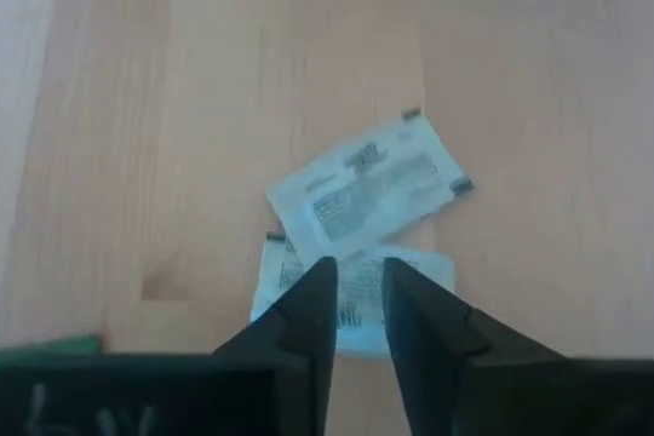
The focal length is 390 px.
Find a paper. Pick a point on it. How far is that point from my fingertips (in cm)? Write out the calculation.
Where the fingertips would meet: at (360, 283), depth: about 10.9 cm
Paper: at (384, 181), depth: about 13.2 cm
Ahead = object depth - fingertip depth = 13.2 - 10.9 = 2.3 cm
Right of the fingertips: about 1.0 cm
Down from the fingertips: about -3.1 cm
Straight-line distance = sqrt(ahead^2 + right^2 + down^2) = sqrt(2.3^2 + 1.0^2 + (-3.1)^2) = 4.0 cm
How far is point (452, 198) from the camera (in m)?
0.130
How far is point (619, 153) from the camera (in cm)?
13.2
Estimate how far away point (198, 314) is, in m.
0.123
